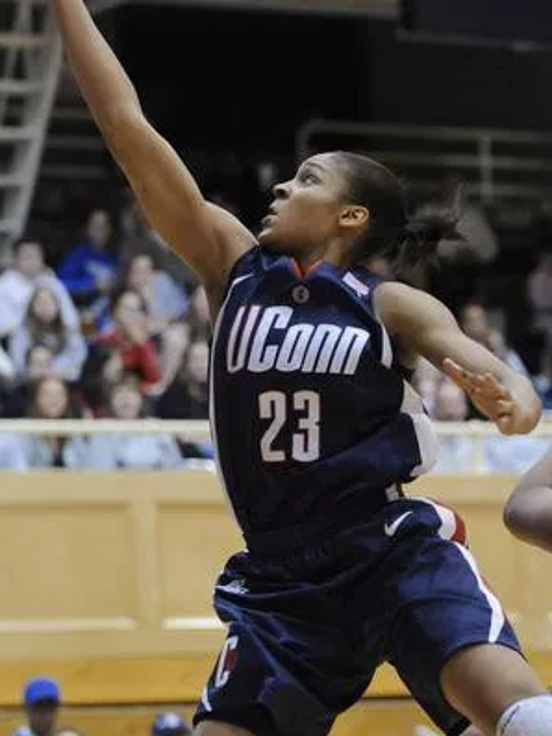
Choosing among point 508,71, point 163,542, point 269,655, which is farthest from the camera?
point 508,71

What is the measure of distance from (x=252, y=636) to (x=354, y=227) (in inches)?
39.1

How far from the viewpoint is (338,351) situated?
19.0 feet

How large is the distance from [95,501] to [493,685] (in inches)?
396

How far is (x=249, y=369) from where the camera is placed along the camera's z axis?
582 cm

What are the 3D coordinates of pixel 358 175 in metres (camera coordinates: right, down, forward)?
(0.19, -0.44, 6.07)

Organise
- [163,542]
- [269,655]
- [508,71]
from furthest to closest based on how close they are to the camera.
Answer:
[508,71] > [163,542] > [269,655]

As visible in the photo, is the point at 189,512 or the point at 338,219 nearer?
the point at 338,219

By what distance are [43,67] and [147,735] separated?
6659mm

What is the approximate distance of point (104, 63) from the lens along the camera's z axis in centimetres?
595

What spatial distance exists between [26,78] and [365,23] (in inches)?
174

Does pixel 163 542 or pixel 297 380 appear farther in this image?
pixel 163 542

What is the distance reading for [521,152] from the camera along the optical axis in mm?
23915

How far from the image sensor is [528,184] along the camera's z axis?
2359 centimetres

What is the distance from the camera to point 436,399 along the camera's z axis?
1726 cm

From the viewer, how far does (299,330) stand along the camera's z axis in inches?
229

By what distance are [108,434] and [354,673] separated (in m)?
9.98

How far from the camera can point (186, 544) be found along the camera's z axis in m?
15.5

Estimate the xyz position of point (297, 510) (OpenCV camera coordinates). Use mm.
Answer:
(47, 313, 5755)

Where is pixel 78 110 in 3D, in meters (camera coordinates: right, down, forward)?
(-1.68, -2.19, 22.55)

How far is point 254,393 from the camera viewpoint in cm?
579

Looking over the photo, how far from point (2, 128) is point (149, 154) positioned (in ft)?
46.2

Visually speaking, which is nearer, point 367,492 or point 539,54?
point 367,492
